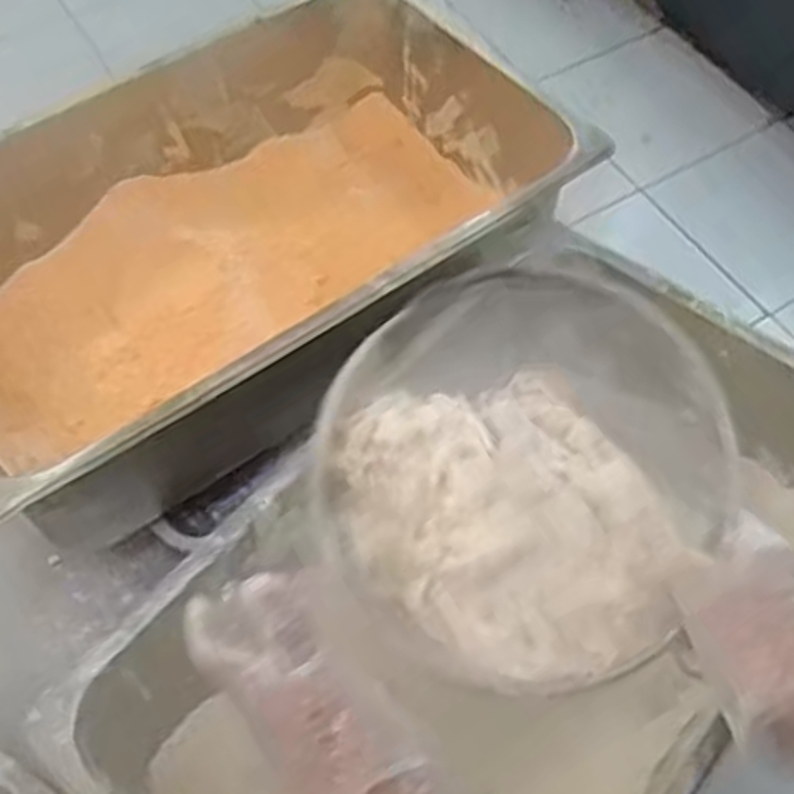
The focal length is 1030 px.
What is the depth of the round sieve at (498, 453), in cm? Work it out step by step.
Endpoints: (308, 480), (740, 480)
Physical size ≈ 25.0 cm
Size in the image = 740 − 308 = 432 px
Distance from the camera = focal length × physical size / size in the image = 1030 × 25.0 / 432 = 59.6 cm
